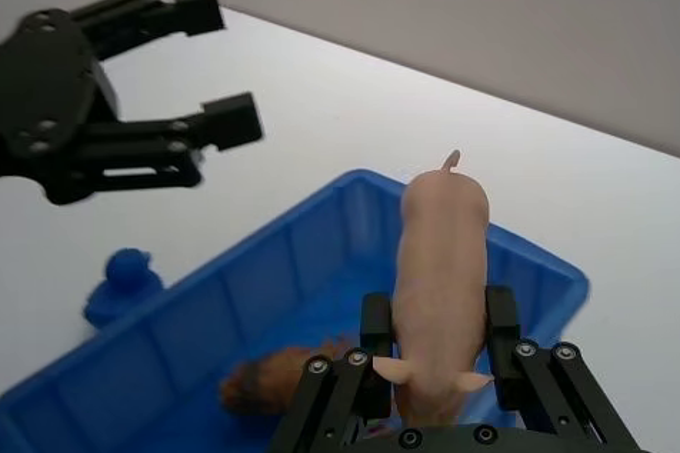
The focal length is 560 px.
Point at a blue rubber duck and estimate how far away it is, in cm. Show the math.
Location: (130, 282)
Edge pixels: (88, 303), (148, 265)
Apparent size = sqrt((148 - 88)**2 + (303 - 265)**2) = 71 px
True size ~ 4.4 cm
Depth = focal length * true size / apparent size = 560 * 4.4 / 71 = 34.7 cm
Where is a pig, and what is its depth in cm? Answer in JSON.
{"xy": [442, 263], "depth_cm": 16.6}
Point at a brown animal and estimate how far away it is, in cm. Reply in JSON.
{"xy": [260, 386], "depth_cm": 29.1}
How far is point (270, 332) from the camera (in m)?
0.358
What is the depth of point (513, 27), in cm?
57.8
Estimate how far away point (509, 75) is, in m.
0.609
